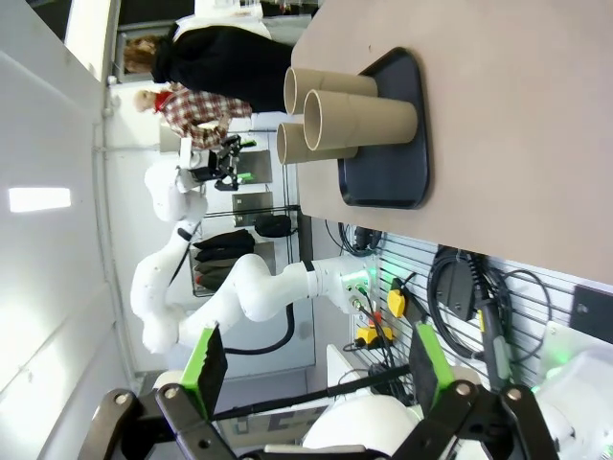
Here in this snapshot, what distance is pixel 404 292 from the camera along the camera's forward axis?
829mm

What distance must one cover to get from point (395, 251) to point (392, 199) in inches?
12.61

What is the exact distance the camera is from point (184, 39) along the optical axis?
1731 mm

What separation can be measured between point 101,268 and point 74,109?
6.119 ft

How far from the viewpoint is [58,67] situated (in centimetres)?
236.9

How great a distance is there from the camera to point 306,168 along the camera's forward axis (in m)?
1.076

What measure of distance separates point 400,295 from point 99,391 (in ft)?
11.488

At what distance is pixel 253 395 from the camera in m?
4.315

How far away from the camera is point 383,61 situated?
530 mm

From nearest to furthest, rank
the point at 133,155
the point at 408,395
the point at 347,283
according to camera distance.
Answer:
the point at 408,395 → the point at 347,283 → the point at 133,155

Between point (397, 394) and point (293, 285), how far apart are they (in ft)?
1.401

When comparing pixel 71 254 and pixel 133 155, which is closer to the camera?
pixel 71 254

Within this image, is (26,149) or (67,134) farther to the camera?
(67,134)

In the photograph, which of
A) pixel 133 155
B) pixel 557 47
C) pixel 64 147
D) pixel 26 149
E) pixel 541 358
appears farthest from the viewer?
pixel 133 155

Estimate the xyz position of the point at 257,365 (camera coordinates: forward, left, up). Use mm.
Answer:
(4208, 642, -1612)

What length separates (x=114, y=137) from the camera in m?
3.899

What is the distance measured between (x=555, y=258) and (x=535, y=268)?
20.1 cm

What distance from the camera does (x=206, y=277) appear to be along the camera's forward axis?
3976 millimetres

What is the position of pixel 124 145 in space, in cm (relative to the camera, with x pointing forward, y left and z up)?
(394.9, 235.7, 121.7)

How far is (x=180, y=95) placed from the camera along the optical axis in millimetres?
2125

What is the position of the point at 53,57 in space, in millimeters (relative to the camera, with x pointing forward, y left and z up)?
(2206, 2298, 1648)

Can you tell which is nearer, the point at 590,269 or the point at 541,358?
the point at 590,269

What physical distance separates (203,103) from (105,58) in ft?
9.328
